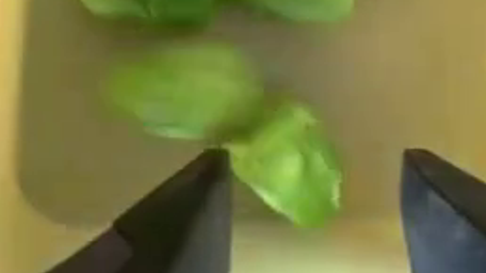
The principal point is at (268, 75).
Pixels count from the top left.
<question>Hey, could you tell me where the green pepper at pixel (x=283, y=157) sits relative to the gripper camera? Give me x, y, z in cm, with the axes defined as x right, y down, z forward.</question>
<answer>0.4, 2.0, 14.8</answer>
